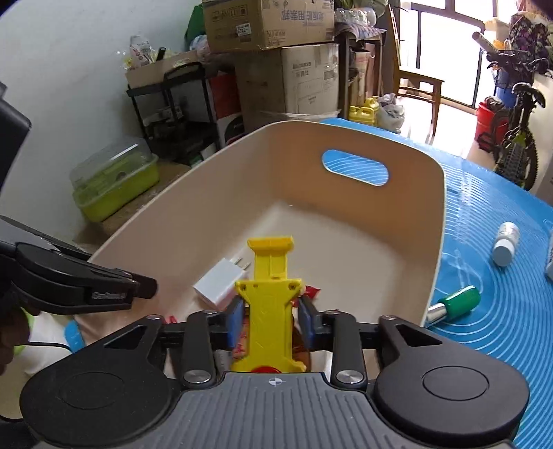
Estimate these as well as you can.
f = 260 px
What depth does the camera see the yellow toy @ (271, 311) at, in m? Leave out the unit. 0.13
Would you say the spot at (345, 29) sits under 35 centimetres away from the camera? No
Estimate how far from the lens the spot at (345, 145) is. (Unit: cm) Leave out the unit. 27
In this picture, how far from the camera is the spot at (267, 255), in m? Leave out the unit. 0.15
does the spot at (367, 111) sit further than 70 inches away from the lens No
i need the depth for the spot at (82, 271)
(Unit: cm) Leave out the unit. 11
